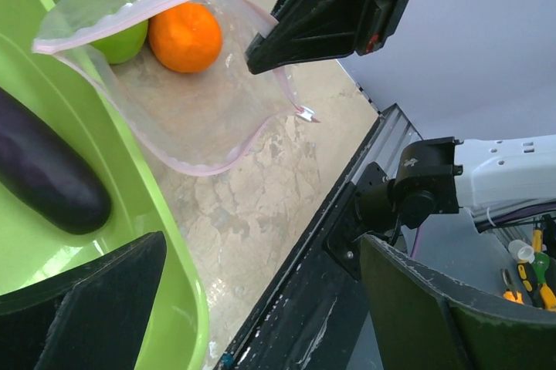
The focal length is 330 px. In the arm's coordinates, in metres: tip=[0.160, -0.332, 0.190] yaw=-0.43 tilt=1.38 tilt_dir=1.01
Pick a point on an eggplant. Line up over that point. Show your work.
Eggplant: pixel (22, 150)
Spot straight below the gripper: (176, 286)
Gap right in the image ~ -0.114 m
Gap up in the image ~ 0.079 m
Image right, in the arm's axes = (cos(yaw), sin(yaw)) = (cos(-0.43), sin(-0.43)) = (0.909, -0.417)
Image up, in the arm's axes = (-sin(yaw), cos(yaw)) = (0.417, 0.909)
Move = gap right * image right + gap up * image up = -0.114 * (0.909, -0.417) + 0.079 * (0.417, 0.909) = (-0.071, 0.119) m
Goal = tip + move = (0.160, -0.332) + (-0.071, 0.119) = (0.089, -0.213) m
Distance to move = sqrt((-0.071)**2 + 0.119**2) = 0.139 m
Lined up to begin with (within 0.02 m)? 0.139 >= 0.02, so no
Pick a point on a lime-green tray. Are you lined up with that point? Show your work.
Lime-green tray: pixel (8, 250)
Spot straight below the gripper: (176, 286)
Gap right in the image ~ -0.105 m
Gap up in the image ~ 0.023 m
Image right, in the arm's axes = (cos(yaw), sin(yaw)) = (cos(-0.43), sin(-0.43)) = (0.909, -0.417)
Image up, in the arm's axes = (-sin(yaw), cos(yaw)) = (0.417, 0.909)
Move = gap right * image right + gap up * image up = -0.105 * (0.909, -0.417) + 0.023 * (0.417, 0.909) = (-0.086, 0.065) m
Goal = tip + move = (0.160, -0.332) + (-0.086, 0.065) = (0.074, -0.267) m
Distance to move = sqrt((-0.086)**2 + 0.065**2) = 0.108 m
Lined up (within 0.02 m)? 0.108 >= 0.02, so no
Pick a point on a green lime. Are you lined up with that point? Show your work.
Green lime: pixel (120, 46)
Spot straight below the gripper: (176, 286)
Gap right in the image ~ -0.080 m
Gap up in the image ~ 0.210 m
Image right, in the arm's axes = (cos(yaw), sin(yaw)) = (cos(-0.43), sin(-0.43)) = (0.909, -0.417)
Image up, in the arm's axes = (-sin(yaw), cos(yaw)) = (0.417, 0.909)
Move = gap right * image right + gap up * image up = -0.080 * (0.909, -0.417) + 0.210 * (0.417, 0.909) = (0.015, 0.224) m
Goal = tip + move = (0.160, -0.332) + (0.015, 0.224) = (0.175, -0.108) m
Distance to move = sqrt(0.015**2 + 0.224**2) = 0.225 m
Lined up (within 0.02 m)? 0.225 >= 0.02, so no
